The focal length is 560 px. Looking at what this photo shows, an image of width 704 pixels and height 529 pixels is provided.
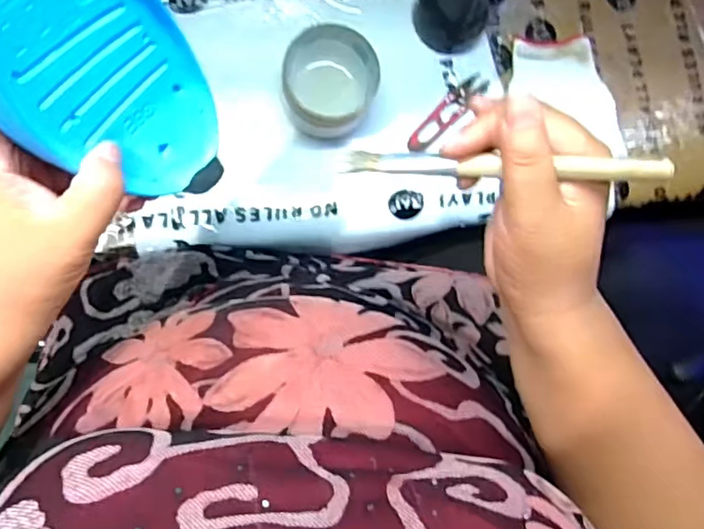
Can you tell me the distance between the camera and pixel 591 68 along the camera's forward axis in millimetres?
553

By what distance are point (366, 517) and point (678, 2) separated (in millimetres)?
626

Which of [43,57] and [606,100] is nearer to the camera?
[43,57]

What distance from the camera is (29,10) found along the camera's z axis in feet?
0.767

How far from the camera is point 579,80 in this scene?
1.817 feet

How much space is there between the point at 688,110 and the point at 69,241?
0.588m

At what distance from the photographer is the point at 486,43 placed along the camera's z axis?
0.549 metres

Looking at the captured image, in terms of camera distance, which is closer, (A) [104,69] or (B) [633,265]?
(A) [104,69]

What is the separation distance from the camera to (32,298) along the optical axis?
262 mm

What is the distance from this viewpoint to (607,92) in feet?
1.826

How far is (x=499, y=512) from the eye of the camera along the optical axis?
23.7 cm

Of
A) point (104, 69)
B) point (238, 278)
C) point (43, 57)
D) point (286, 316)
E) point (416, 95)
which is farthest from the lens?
point (416, 95)

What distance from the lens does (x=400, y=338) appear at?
0.357 metres

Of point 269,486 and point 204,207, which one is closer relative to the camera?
point 269,486

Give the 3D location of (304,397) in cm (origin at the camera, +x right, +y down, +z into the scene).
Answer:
(-2.6, 7.3, 30.7)

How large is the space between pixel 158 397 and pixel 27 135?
149mm

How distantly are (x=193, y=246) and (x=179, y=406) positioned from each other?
220mm

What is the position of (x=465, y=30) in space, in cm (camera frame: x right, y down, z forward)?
(10.6, -21.9, 52.1)

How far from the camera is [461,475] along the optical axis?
0.839 ft

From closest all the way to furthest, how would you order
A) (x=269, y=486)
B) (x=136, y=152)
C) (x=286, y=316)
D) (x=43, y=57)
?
1. (x=269, y=486)
2. (x=43, y=57)
3. (x=136, y=152)
4. (x=286, y=316)

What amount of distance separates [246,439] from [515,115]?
183 millimetres

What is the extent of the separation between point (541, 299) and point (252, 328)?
0.168 m

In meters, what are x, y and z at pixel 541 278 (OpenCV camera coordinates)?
(0.090, 0.007, 0.266)
